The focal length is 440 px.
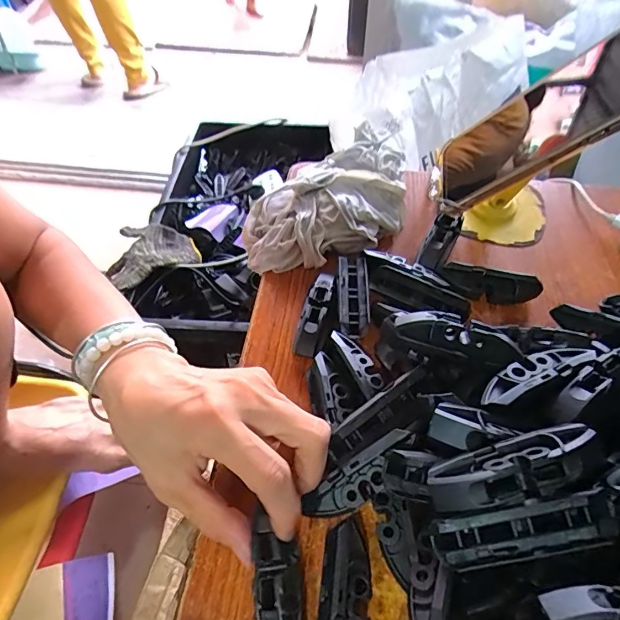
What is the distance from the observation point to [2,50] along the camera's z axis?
6.024 ft

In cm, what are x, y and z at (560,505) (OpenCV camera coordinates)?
(10.1, 7.9, 17.7)

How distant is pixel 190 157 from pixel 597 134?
881 millimetres

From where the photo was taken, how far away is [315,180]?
362 mm

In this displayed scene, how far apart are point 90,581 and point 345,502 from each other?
439mm

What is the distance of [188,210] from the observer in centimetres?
89.1

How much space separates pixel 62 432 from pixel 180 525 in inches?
6.02

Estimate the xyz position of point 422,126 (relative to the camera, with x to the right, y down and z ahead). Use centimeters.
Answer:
(16.6, -27.1, 65.0)

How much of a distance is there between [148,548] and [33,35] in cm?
252.8

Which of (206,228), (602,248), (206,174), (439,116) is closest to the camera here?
(602,248)

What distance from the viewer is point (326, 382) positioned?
26.6cm

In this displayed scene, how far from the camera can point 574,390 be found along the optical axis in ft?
0.703

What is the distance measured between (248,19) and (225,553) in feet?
8.488

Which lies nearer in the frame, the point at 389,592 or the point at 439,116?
the point at 389,592

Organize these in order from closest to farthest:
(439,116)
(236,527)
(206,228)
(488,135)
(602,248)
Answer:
1. (236,527)
2. (602,248)
3. (439,116)
4. (206,228)
5. (488,135)

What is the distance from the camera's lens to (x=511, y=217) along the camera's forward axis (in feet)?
1.271

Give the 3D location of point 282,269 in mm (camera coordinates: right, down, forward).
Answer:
(-22, -32, 343)

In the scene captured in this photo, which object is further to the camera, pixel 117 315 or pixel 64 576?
pixel 64 576

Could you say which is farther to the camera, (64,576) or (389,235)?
(64,576)

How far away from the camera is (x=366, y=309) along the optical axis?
1.003 ft

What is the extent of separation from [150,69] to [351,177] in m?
1.780

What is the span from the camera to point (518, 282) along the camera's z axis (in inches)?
12.52

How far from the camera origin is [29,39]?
7.127 feet
